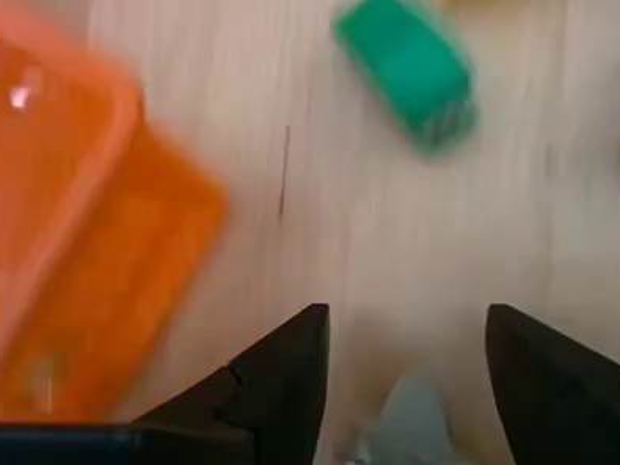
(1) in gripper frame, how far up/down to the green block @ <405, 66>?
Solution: up 5.2 centimetres
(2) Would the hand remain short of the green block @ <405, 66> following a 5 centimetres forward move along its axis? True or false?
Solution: false
